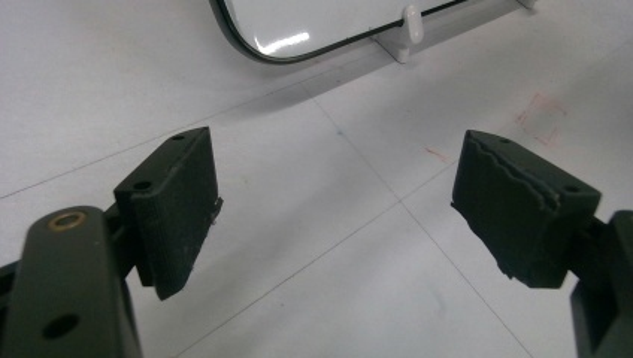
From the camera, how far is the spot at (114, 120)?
Approx. 15.8 cm.
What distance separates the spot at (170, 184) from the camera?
Approx. 7.5 cm.
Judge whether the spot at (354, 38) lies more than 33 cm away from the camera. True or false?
False.
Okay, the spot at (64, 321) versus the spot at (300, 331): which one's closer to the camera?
The spot at (64, 321).
